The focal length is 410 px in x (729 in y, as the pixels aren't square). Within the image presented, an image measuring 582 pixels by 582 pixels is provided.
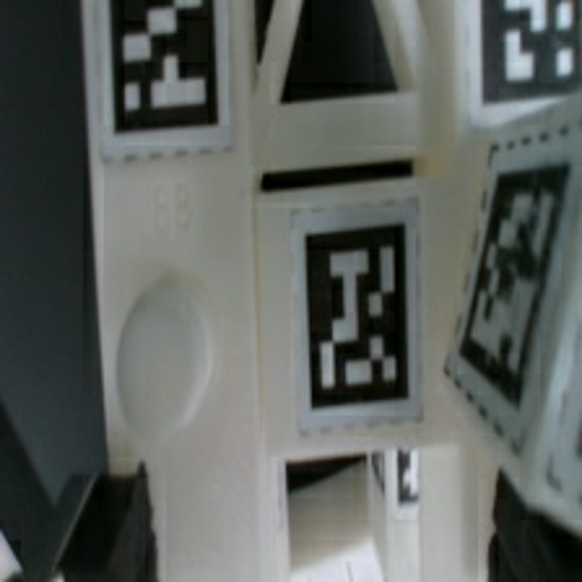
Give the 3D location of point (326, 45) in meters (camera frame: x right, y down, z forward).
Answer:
(0.012, -0.053, 0.162)

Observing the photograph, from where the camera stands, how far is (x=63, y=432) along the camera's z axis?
0.213 metres

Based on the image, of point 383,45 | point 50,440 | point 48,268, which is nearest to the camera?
point 383,45

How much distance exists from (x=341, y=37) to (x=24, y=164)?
0.134m

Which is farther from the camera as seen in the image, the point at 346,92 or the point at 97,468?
the point at 97,468

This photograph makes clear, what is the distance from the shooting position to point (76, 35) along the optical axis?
0.158 metres

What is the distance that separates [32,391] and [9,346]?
1.7 cm

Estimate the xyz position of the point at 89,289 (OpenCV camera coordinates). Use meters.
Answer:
(-0.094, 0.001, 0.189)

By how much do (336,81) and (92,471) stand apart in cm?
17.1

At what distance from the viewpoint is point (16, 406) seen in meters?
0.207

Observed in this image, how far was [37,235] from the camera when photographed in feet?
0.592

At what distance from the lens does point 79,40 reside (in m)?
0.159

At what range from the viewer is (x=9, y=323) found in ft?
0.633

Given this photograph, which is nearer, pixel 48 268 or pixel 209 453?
pixel 209 453

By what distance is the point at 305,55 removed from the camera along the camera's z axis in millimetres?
163

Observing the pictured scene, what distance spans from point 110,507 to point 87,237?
0.421 ft

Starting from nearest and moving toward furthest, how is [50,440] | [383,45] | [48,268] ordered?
[383,45] < [48,268] < [50,440]

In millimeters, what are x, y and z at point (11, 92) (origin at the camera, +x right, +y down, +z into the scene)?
(-112, -43, 163)

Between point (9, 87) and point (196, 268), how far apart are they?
0.440 feet

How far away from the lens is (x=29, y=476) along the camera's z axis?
8.71 inches

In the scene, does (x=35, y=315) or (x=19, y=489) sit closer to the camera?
(x=35, y=315)

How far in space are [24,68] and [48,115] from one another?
0.012 meters

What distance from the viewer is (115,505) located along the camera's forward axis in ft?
0.240
